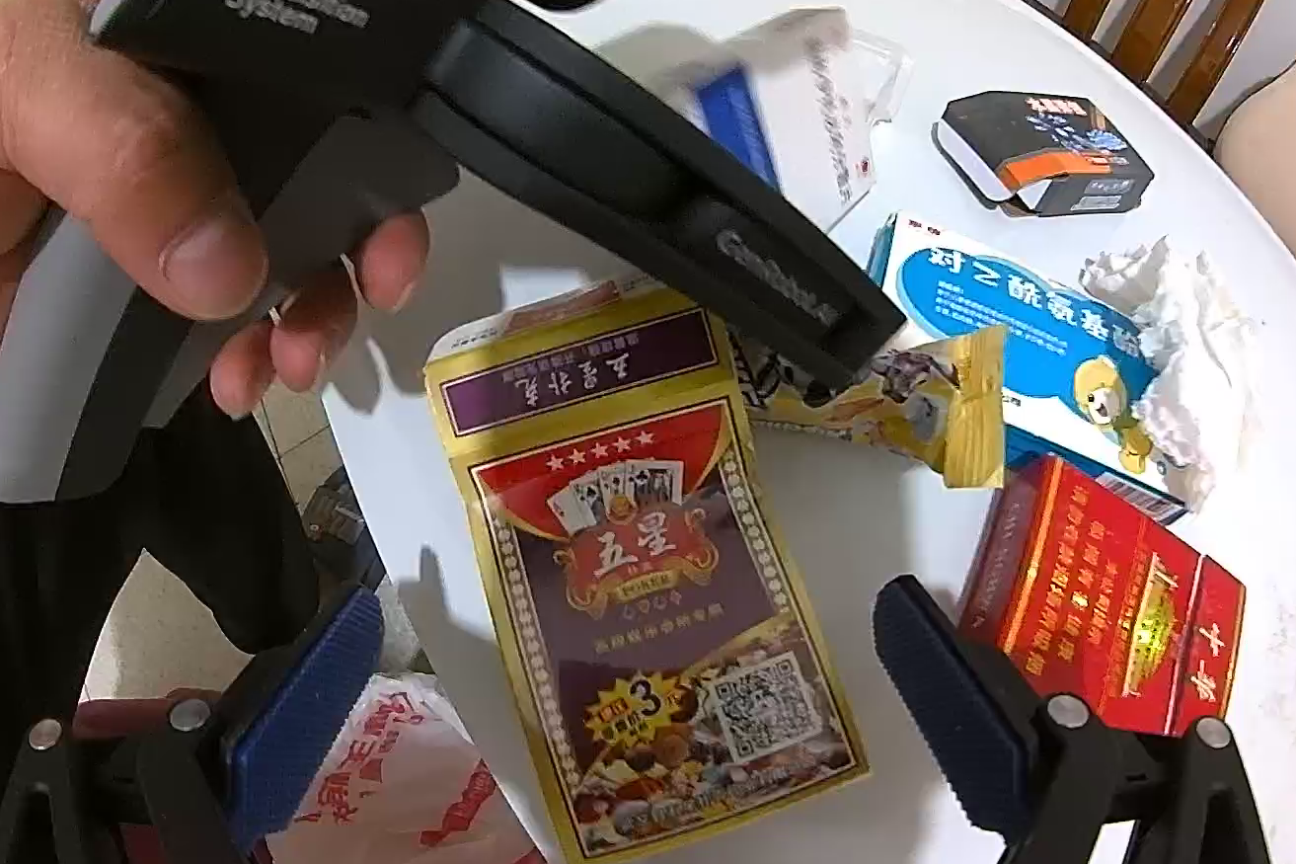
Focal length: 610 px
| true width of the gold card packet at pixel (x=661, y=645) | 0.057m |
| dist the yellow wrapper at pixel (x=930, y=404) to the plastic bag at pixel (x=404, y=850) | 0.608m |
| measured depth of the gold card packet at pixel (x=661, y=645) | 0.106m |
